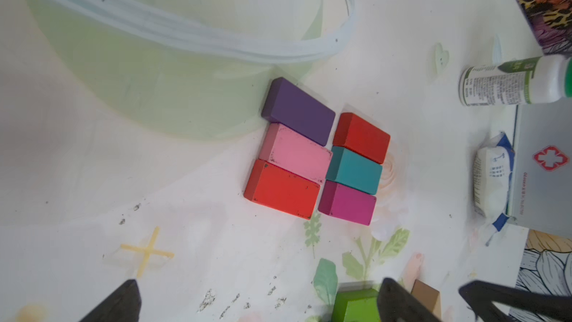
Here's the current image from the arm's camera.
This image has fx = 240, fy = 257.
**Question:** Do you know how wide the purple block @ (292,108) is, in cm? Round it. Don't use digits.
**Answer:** Three centimetres

